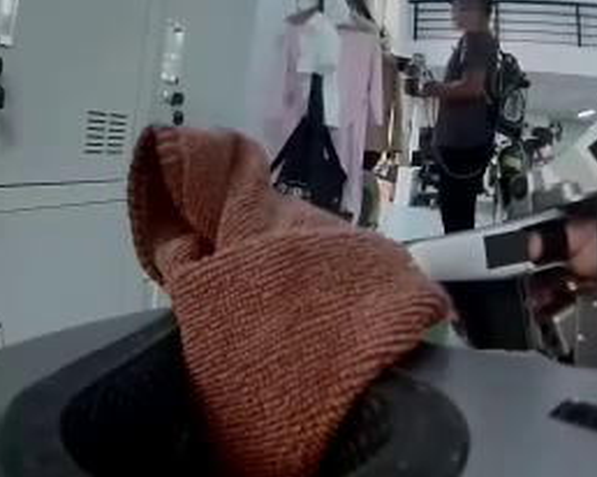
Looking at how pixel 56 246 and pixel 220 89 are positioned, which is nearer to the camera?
pixel 56 246

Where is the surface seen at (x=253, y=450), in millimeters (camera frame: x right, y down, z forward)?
(-10, 59, 94)

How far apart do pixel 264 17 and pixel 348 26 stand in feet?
1.476

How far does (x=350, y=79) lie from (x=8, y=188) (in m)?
1.460

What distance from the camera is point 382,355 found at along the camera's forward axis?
8.2 cm

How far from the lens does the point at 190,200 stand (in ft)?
0.306

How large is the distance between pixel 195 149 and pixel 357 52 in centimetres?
163.2

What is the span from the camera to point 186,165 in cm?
9.3

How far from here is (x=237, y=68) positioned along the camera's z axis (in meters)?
0.659

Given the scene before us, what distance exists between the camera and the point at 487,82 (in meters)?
1.532

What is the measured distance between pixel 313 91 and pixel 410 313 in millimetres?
1474

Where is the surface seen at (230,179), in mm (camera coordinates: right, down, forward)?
(-19, -17, 99)

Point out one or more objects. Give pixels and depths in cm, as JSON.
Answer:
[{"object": "person", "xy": [470, 96], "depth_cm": 153.9}]

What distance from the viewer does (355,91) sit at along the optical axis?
1505 mm

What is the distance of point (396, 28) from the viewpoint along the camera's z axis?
465.0 cm

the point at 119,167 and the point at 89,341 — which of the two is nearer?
the point at 89,341

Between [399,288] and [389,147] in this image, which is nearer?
[399,288]

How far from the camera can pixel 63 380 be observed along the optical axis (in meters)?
0.066
